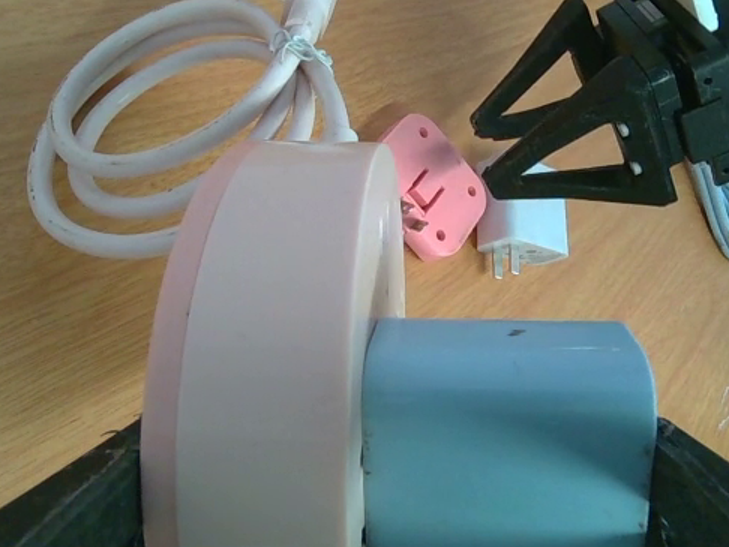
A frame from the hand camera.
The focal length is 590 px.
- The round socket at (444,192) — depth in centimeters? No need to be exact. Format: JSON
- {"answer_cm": 29}
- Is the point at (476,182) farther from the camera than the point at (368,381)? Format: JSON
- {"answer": true}
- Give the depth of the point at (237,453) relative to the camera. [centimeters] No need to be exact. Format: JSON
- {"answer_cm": 8}
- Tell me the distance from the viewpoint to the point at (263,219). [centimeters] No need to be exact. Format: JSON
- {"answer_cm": 9}
